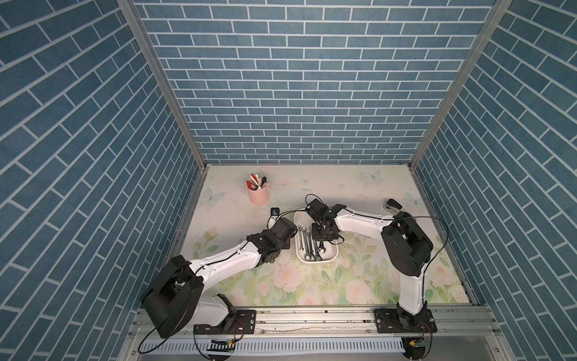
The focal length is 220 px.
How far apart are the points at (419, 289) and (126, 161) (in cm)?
95.5
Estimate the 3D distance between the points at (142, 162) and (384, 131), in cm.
105.0
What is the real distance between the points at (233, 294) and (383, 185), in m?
0.860
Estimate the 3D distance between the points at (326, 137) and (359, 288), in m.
0.698
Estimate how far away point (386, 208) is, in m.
1.050
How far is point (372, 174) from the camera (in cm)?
119.6
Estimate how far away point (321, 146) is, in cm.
117.7
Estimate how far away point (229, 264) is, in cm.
51.3
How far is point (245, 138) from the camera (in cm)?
113.4
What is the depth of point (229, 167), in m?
1.233
